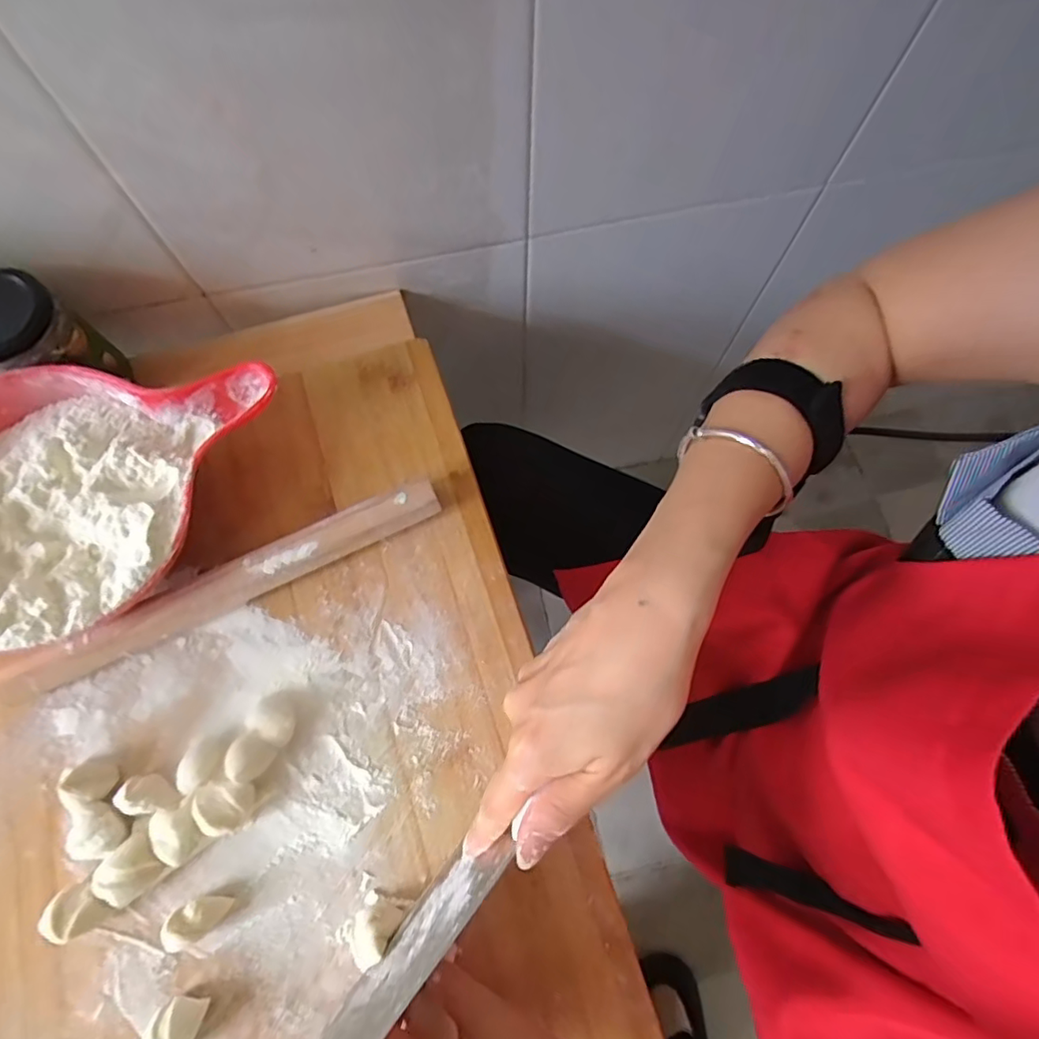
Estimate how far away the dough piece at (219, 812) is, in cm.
31.0
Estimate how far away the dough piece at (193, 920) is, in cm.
29.5
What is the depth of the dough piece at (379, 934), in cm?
29.2
